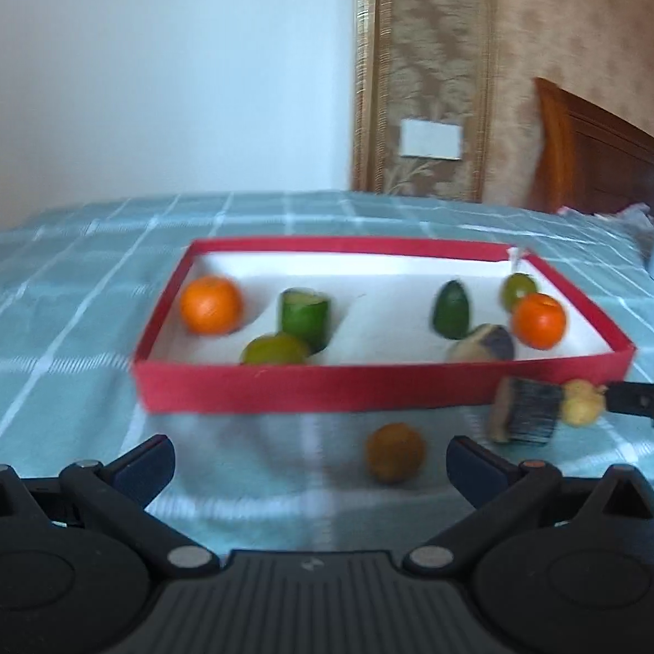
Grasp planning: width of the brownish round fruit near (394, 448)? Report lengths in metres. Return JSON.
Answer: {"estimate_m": 0.026}
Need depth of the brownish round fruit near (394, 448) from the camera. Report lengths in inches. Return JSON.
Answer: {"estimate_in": 6.7}
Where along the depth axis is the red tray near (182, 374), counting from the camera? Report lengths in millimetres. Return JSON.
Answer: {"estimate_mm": 191}
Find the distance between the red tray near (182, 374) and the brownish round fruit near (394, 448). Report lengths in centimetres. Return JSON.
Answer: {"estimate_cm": 10.4}
